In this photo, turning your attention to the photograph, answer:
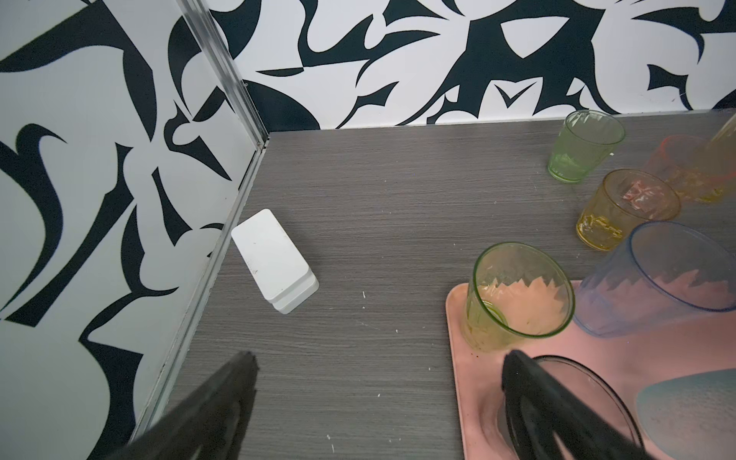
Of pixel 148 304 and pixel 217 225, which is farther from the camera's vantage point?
pixel 217 225

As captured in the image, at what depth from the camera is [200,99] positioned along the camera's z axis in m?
0.484

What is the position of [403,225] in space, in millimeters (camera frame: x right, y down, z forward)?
(44, 10, 443)

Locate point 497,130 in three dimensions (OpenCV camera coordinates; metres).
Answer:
(0.259, -0.181, 0.559)

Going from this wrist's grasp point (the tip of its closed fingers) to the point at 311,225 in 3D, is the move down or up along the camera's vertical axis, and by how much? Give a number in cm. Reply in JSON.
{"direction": "up", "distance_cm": 4.1}

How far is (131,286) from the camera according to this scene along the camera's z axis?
358 mm

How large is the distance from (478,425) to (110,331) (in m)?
0.469

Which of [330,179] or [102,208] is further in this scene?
[330,179]

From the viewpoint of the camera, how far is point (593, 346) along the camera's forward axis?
1.058 feet

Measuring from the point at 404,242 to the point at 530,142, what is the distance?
1.124ft

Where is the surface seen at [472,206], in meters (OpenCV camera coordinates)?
(0.167, -0.021, 0.456)

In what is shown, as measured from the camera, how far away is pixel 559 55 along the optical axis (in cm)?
50.7

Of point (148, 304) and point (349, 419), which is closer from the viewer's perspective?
point (349, 419)

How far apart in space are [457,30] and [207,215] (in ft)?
1.903

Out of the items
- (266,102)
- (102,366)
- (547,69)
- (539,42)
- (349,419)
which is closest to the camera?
(349,419)

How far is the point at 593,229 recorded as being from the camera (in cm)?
38.1

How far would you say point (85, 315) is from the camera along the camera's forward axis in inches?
12.08

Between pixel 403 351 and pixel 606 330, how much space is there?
241 mm

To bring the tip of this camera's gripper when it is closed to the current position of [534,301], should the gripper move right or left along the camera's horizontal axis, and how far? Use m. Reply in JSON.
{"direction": "right", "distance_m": 0.168}

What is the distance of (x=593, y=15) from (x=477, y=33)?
0.201 metres

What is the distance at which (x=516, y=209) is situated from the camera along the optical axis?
1.461ft

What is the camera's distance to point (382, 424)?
297 millimetres

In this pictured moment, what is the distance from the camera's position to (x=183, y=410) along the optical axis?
6.5cm

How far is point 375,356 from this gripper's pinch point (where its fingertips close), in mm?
269

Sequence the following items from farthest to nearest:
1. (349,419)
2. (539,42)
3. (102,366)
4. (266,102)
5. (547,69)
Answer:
(266,102) > (547,69) > (539,42) > (102,366) > (349,419)

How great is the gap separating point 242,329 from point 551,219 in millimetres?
510

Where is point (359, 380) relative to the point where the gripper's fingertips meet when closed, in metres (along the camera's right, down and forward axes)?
(-0.022, 0.138, 0.229)
